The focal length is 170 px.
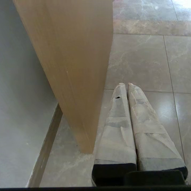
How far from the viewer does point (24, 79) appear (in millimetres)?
607

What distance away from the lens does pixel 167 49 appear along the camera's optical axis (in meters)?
1.22

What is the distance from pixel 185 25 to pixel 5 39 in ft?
4.65

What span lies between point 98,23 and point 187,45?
836 mm

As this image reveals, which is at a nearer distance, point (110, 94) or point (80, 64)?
point (80, 64)

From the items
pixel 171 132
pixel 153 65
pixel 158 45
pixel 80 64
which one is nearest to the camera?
pixel 80 64

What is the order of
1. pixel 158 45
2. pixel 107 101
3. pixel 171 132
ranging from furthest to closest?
1. pixel 158 45
2. pixel 107 101
3. pixel 171 132

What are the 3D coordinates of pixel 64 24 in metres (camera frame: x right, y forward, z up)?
(-0.063, 0.364, 0.146)

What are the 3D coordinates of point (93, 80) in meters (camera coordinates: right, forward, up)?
(-0.006, 0.697, 0.058)

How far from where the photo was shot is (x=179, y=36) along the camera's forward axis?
51.55 inches

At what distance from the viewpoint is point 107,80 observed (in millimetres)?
1064

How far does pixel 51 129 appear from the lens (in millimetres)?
814

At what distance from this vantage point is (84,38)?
1.726ft

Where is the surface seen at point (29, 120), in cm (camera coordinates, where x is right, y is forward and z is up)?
(-23.5, 64.6, -8.9)

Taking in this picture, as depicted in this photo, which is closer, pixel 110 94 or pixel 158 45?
pixel 110 94

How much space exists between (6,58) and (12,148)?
10.76 inches

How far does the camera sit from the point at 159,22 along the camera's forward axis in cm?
147.3

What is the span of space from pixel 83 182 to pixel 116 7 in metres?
1.61

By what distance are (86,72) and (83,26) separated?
144 millimetres

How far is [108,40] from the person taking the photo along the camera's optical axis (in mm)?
1104

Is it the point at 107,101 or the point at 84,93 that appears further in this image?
the point at 107,101

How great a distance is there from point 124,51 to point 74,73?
872mm

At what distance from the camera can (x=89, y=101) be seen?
0.64 m
